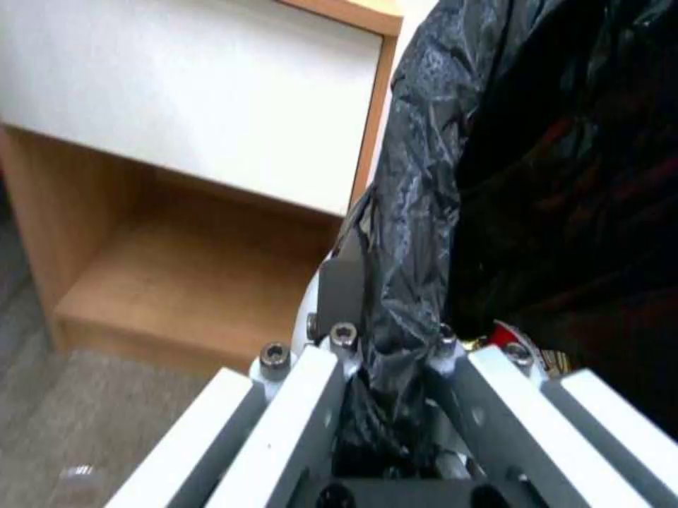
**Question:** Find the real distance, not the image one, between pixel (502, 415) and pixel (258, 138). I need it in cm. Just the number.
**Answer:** 31.1

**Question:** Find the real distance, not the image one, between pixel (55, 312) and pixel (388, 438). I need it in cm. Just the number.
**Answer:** 54.6

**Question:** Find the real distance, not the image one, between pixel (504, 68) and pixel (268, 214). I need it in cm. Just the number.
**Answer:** 62.2

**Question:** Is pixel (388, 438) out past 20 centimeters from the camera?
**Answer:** no

